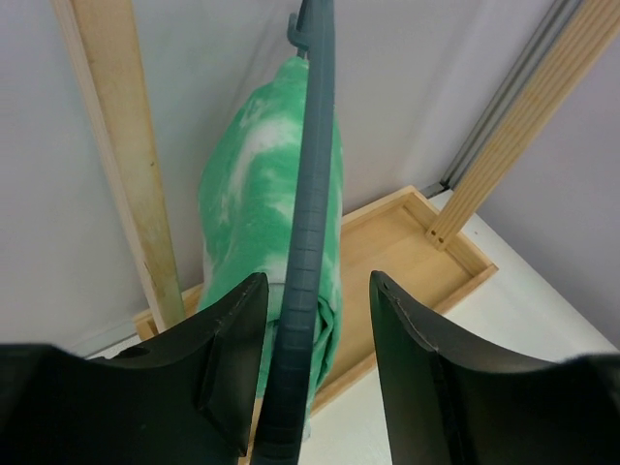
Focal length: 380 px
| camera-to-point [53, 205] distance (millimetres) | 349 |
| depth to point [422, 15] (millimetres) | 453 |
| point [255, 237] depth estimate (millimetres) | 196 |
| measured depth of point [542, 322] (millimetres) | 699 |
| nearer to lens (point [215, 59] / point [139, 303]) | point [215, 59] |
| point [227, 53] distance to camera (millimetres) | 340 |
| line length point [139, 303] to point [227, 53] (millimetres) | 375 |
